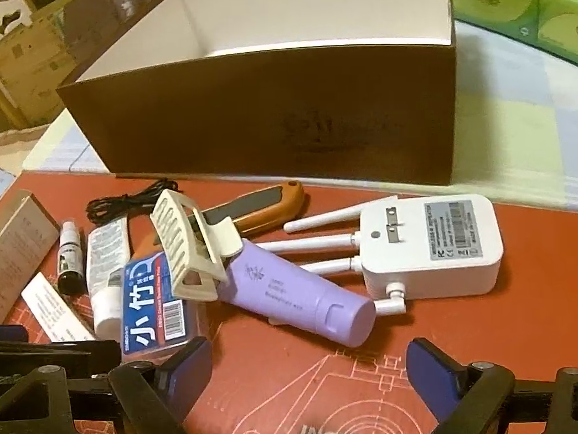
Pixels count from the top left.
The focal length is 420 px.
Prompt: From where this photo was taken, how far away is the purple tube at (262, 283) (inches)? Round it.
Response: 10 inches

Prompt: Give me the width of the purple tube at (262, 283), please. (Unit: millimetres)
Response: 32 millimetres

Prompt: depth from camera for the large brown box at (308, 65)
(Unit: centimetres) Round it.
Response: 24 centimetres

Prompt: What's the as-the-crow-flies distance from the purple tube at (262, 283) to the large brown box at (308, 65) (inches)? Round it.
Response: 5 inches

